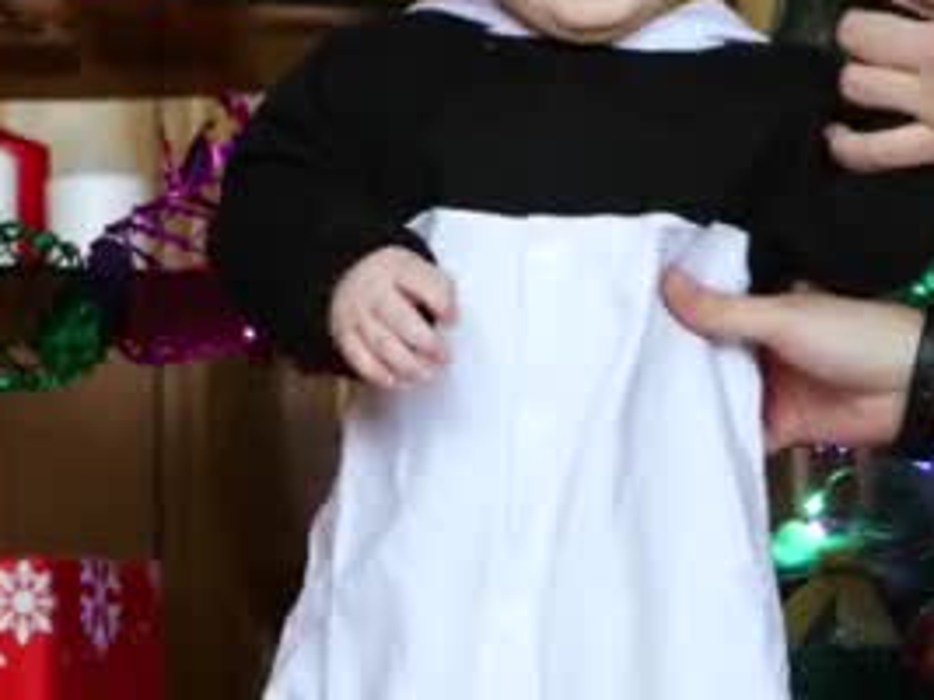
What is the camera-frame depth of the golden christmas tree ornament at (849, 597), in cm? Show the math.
Edge pixels: (785, 618), (894, 619)
Physical size across the line of sight ≈ 8.0 cm
Size in pixels = √((894 − 785)² + (619 − 618)²) = 109 px
Focal length ≈ 2920 px
Distance from the camera = focal length × physical size ÷ size in pixels = 2920 × 8.0 ÷ 109 = 214.3 cm
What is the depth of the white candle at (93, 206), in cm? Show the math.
Edge pixels: (47, 193), (151, 194)
Physical size across the line of sight ≈ 8.6 cm
Size in pixels = √((151 − 47)² + (194 − 193)²) = 104 px
Distance from the camera = focal length × physical size ÷ size in pixels = 2920 × 8.6 ÷ 104 = 241.5 cm
